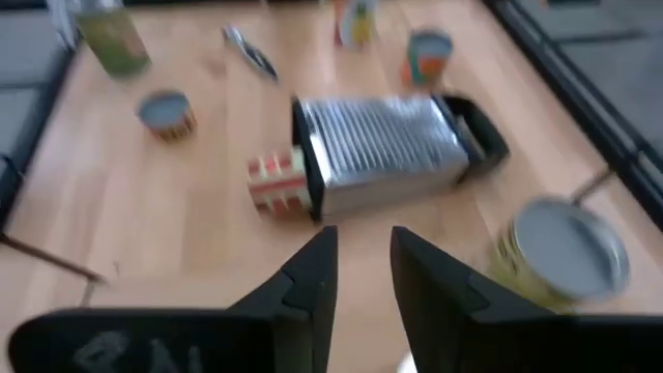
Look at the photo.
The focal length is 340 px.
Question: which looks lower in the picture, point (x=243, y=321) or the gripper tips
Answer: point (x=243, y=321)

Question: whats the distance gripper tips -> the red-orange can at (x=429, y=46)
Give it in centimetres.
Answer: 43.6 cm

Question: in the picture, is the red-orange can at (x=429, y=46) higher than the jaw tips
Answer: yes

